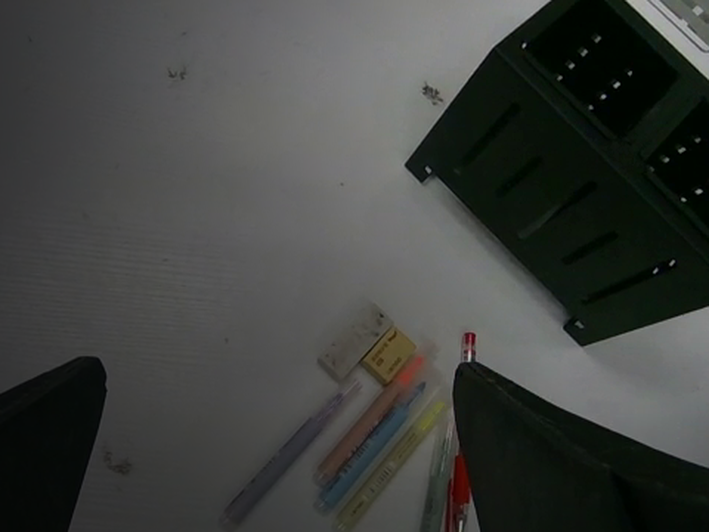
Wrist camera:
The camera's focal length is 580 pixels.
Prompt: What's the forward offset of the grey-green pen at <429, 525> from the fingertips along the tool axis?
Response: 3.8 centimetres

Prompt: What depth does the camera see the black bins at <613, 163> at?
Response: 30.4 centimetres

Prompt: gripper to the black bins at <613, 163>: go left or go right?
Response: right

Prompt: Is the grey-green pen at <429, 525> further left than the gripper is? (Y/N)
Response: N

